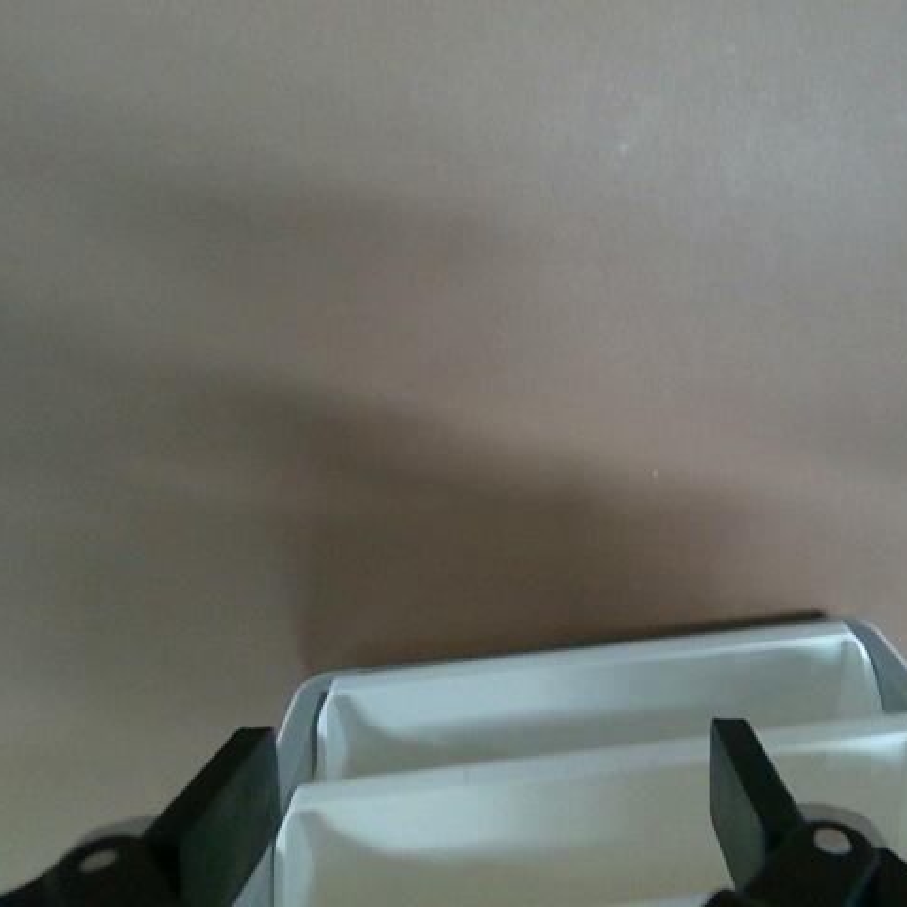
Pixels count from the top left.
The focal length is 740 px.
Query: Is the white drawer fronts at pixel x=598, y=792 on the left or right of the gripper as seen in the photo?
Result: Right, as far as I can tell.
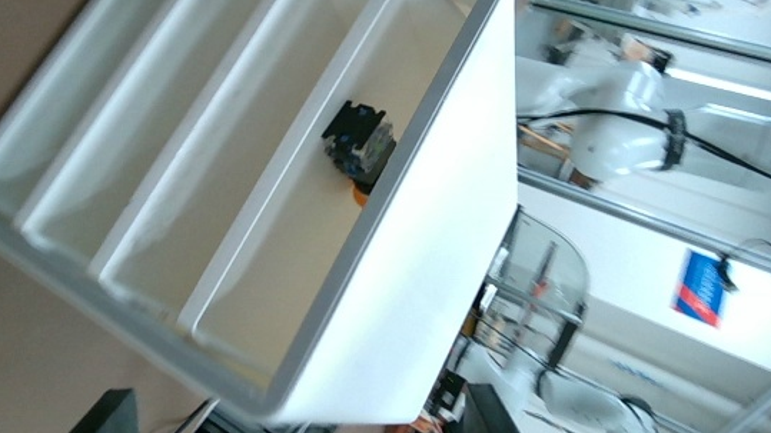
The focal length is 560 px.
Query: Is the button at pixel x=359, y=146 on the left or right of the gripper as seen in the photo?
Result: Right, as far as I can tell.
